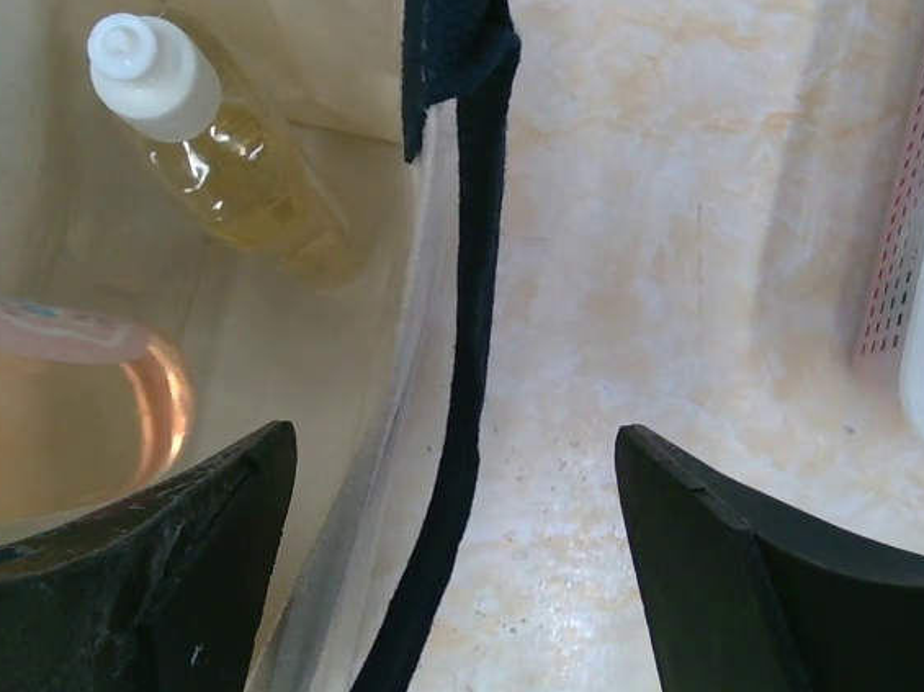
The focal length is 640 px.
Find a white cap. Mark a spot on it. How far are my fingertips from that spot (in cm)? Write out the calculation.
Where the fingertips would meet: pixel (456, 432), depth ~ 14.9 cm
White cap: pixel (154, 79), depth ~ 17.2 cm
Ahead = object depth - fingertip depth = 17.2 - 14.9 = 2.3 cm
Right of the fingertips ~ -8.2 cm
Down from the fingertips ~ -9.2 cm
Straight-line distance = sqrt(ahead**2 + right**2 + down**2) = sqrt(2.3**2 + (-8.2)**2 + (-9.2)**2) = 12.5 cm
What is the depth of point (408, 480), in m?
0.354
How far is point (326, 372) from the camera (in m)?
0.352
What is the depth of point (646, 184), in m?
0.364
